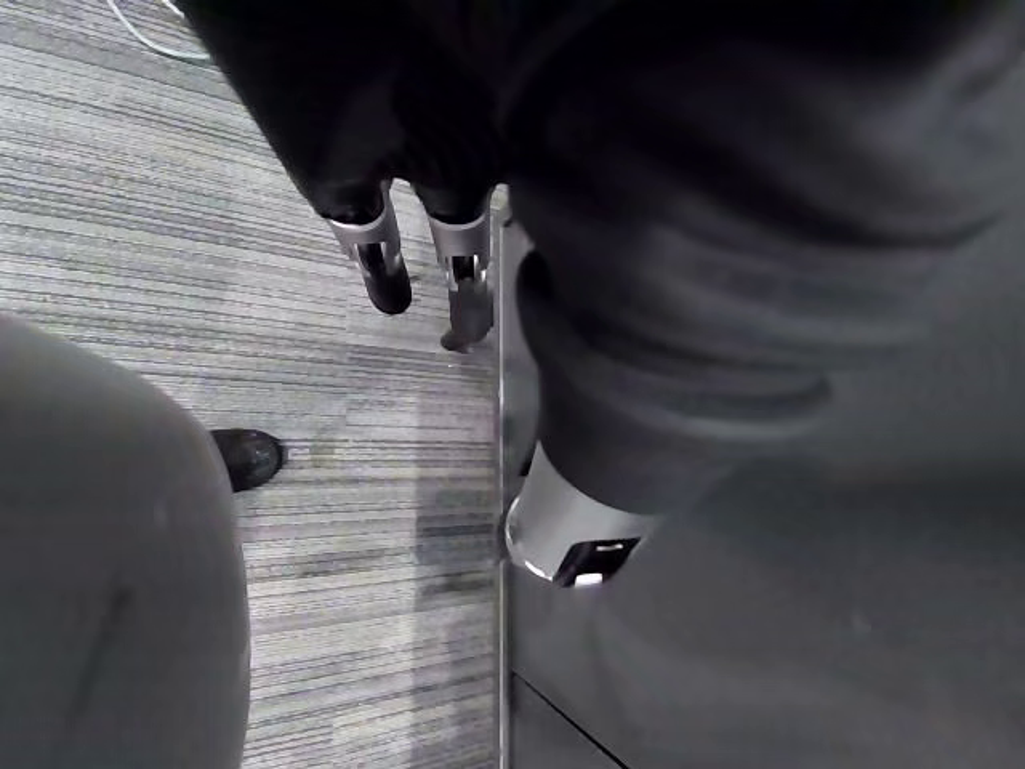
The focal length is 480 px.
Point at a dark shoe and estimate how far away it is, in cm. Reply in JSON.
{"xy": [250, 452], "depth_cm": 48.8}
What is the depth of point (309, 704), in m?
0.527
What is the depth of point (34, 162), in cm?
45.2
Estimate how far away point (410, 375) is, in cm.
60.6
